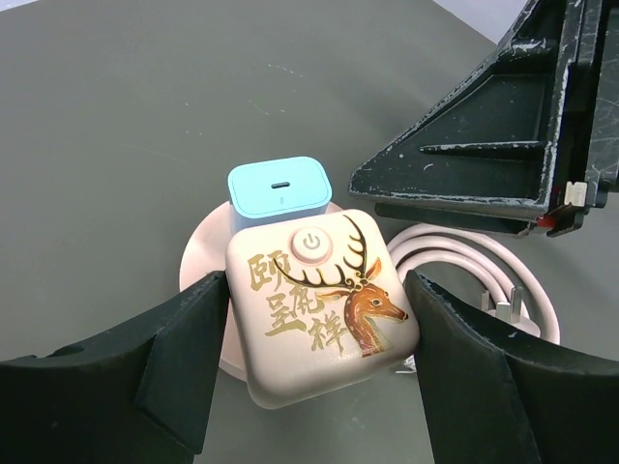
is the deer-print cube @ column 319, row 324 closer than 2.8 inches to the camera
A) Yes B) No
B
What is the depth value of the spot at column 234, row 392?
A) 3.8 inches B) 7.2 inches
B
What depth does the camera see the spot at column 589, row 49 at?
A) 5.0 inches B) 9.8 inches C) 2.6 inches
A
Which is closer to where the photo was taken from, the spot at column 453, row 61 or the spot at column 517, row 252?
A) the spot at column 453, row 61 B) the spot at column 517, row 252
B
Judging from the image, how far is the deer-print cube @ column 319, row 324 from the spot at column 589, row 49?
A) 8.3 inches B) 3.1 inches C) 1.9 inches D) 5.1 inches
D
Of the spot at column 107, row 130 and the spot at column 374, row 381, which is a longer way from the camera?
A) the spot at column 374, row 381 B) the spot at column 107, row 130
B
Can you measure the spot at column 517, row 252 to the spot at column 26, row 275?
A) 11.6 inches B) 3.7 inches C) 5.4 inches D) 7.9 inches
A
